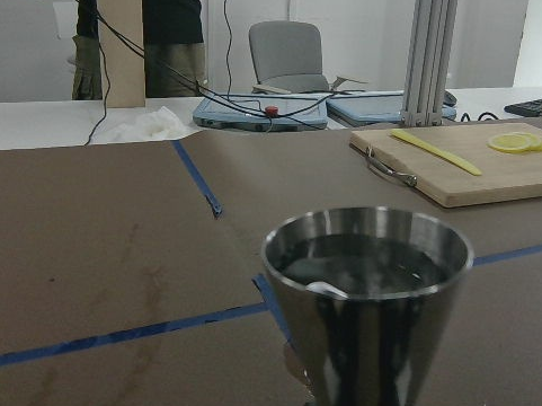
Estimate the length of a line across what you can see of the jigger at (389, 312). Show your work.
True size ≈ 5.8 cm
Edge pixels: (280, 312), (450, 312)
Size in the image = 450 − 280 = 170 px
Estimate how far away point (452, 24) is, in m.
0.814
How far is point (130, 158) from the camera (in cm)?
63.9
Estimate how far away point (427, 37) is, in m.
0.800
